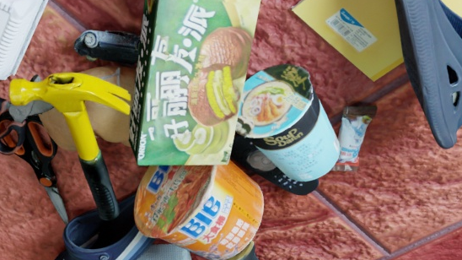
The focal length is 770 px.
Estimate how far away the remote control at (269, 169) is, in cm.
102.5
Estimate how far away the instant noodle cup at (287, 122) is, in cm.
94.1
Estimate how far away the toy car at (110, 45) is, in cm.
93.2
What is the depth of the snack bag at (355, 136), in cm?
98.0
